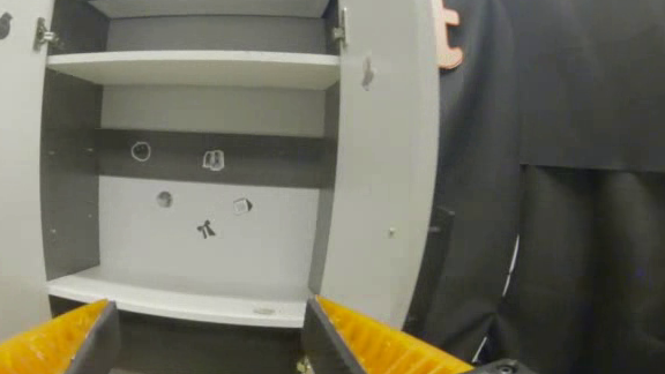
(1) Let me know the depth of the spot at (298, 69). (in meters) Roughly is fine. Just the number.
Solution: 0.56
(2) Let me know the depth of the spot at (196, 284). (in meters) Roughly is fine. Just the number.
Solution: 0.79
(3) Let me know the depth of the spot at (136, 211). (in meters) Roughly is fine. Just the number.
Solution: 0.81
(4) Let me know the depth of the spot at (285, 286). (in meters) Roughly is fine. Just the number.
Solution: 0.88
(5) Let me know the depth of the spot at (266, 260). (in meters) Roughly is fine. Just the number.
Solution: 0.89
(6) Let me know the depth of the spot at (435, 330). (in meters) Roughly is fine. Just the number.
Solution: 1.29
